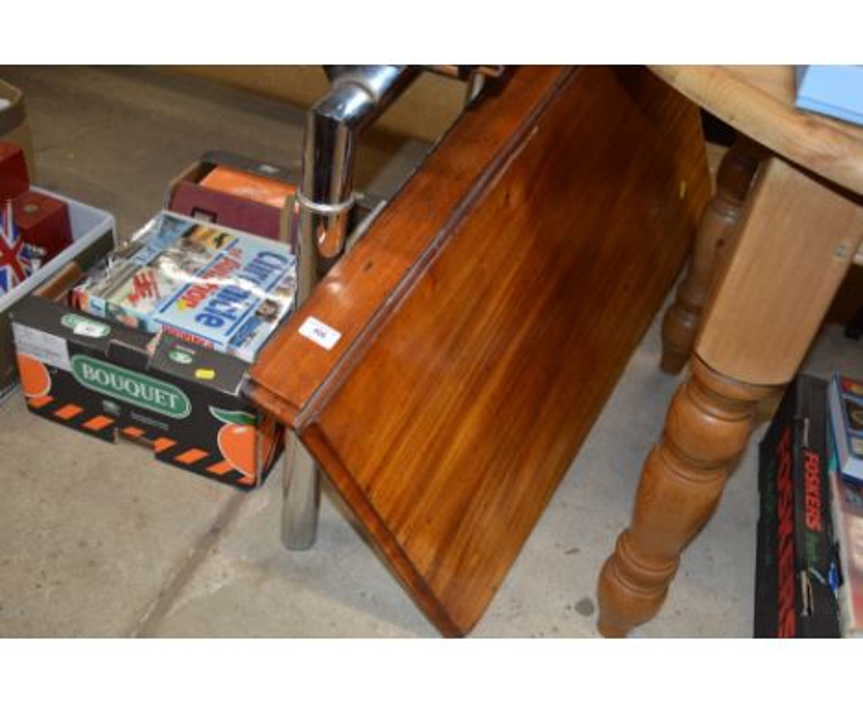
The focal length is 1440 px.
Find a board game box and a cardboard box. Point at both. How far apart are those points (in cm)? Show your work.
Board game box: at (194, 285), depth ≈ 218.3 cm
Cardboard box: at (161, 364), depth ≈ 204.4 cm
Offset across the image ≈ 12.2 cm
Depth offset = 218.3 - 204.4 = 13.9 cm
Total distance = sqrt(offset across the image^2 + depth offset^2) = sqrt(12.2^2 + 13.9^2) = 18.5 cm
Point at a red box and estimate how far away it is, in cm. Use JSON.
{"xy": [43, 222], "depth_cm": 229.9}
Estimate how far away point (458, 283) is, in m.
1.795
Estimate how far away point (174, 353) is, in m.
2.050
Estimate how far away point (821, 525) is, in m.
1.988
